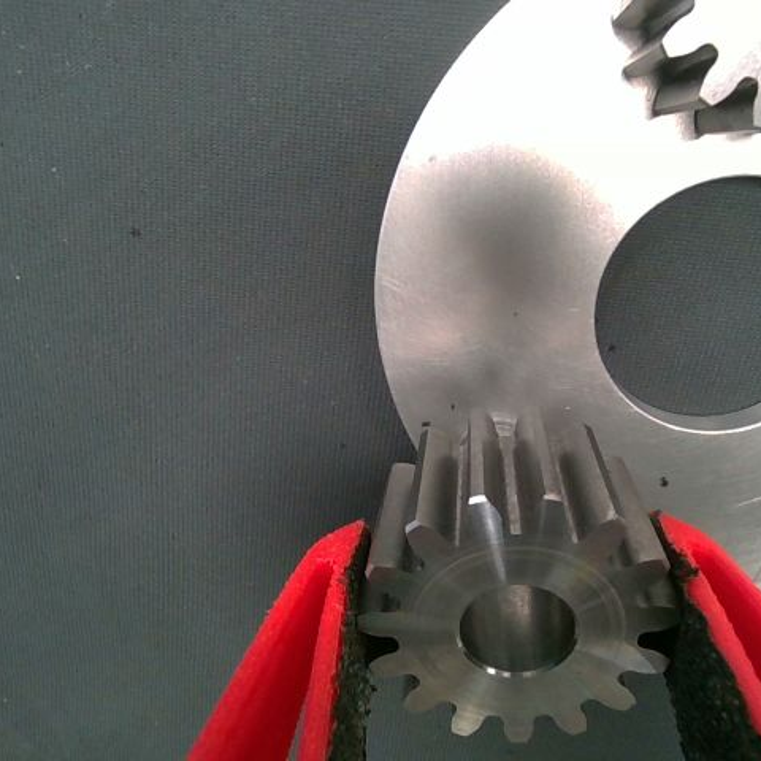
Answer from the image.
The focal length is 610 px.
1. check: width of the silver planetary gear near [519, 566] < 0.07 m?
Yes.
